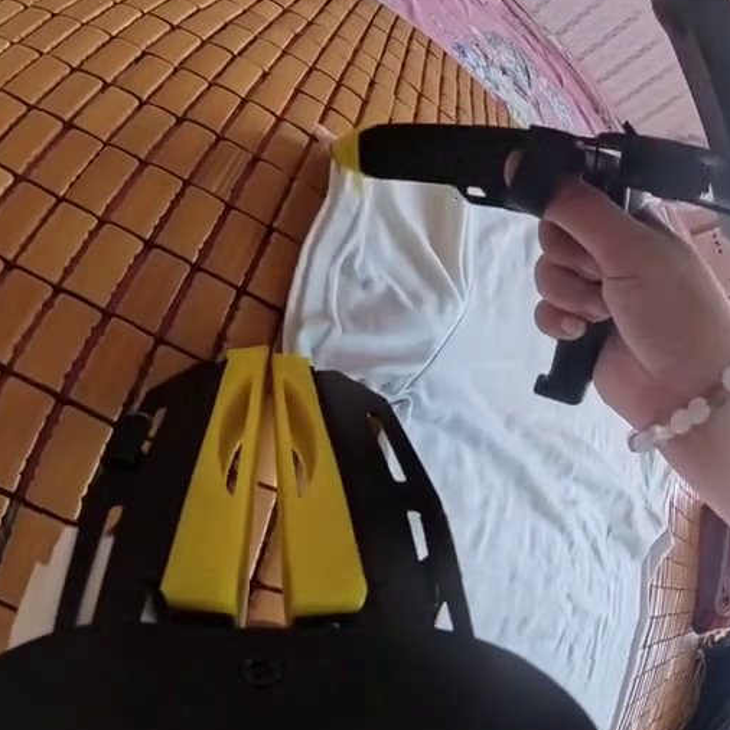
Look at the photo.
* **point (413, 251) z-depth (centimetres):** 33.2
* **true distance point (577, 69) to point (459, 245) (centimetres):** 182.7
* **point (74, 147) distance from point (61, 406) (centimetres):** 17.3
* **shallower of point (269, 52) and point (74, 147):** point (74, 147)
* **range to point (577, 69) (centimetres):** 142.6
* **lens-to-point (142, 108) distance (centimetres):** 23.1
